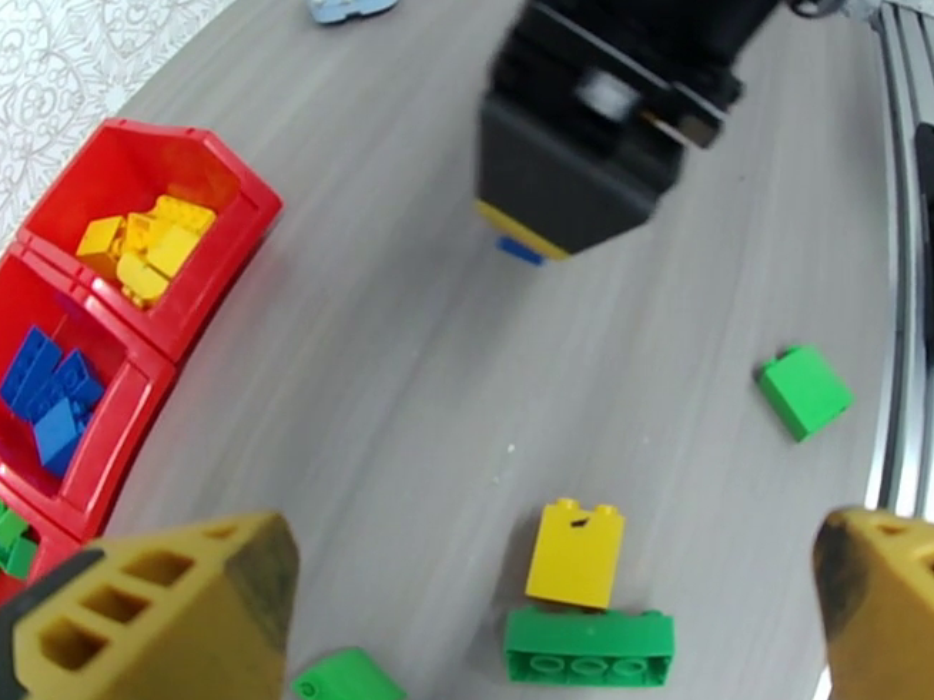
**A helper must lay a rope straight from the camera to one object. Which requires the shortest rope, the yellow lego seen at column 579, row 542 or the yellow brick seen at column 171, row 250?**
The yellow lego

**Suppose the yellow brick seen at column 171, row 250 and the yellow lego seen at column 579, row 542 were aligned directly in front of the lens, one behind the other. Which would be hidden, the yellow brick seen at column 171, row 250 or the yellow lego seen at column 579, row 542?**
The yellow brick

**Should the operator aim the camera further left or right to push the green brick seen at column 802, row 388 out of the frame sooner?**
Left

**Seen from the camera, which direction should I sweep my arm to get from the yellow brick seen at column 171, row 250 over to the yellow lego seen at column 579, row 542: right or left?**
Right

